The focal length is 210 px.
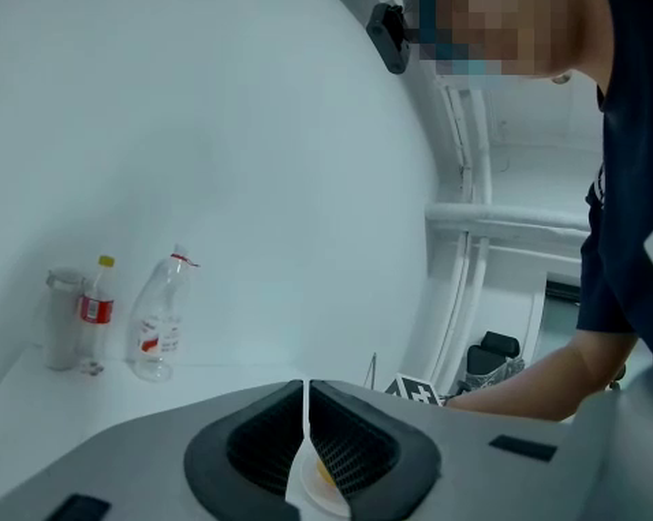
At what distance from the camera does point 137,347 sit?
318 millimetres

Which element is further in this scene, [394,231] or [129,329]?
[394,231]

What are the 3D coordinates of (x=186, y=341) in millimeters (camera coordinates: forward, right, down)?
(445, -368, 211)

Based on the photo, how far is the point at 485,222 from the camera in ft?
5.178

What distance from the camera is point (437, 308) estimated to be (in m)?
1.961

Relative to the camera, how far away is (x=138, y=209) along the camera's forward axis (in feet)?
1.138

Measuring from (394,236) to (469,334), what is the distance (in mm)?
1152

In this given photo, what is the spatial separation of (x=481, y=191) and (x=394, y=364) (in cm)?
172.9

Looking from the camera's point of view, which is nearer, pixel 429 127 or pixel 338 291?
pixel 338 291

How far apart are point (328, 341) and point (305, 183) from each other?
0.697 m

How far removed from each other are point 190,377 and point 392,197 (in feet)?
4.438

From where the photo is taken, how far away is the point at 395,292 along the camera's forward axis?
4.773 ft

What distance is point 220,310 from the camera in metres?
0.524

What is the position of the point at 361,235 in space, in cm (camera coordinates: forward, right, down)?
(103.5, 17.5, -12.8)

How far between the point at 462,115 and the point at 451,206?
81.9 centimetres

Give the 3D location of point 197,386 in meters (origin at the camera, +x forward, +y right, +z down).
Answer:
(0.393, -0.314, 0.309)

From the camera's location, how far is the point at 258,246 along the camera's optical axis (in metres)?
0.607

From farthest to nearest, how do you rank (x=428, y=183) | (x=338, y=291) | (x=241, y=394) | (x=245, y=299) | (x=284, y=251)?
(x=428, y=183) → (x=338, y=291) → (x=284, y=251) → (x=245, y=299) → (x=241, y=394)

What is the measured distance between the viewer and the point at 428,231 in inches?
77.06

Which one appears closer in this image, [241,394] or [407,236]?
[241,394]

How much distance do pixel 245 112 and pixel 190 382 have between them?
2.507 ft

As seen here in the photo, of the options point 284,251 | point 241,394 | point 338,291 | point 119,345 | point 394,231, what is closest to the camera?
point 241,394

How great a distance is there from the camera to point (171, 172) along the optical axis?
0.394 meters
